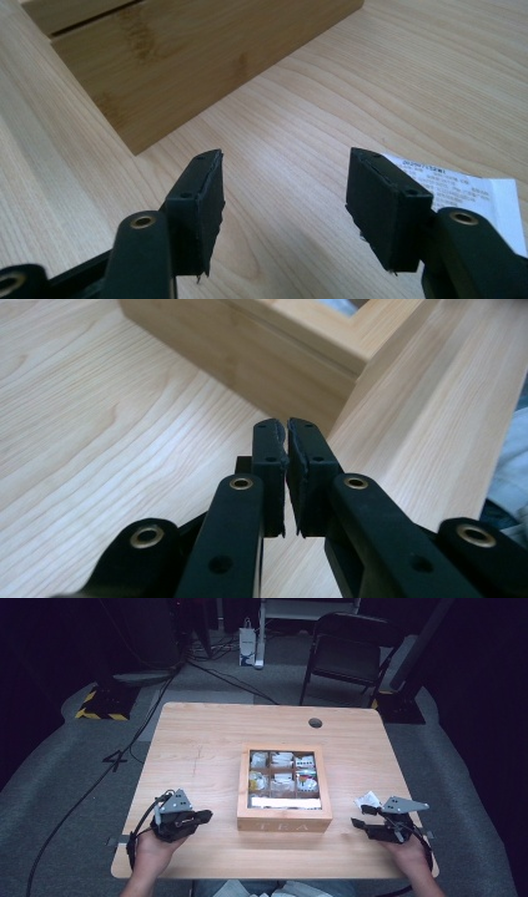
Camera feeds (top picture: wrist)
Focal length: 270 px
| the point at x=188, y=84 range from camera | 6.0in |
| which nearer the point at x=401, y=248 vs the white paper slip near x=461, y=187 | the point at x=401, y=248 |
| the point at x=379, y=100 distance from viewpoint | 6.9in |
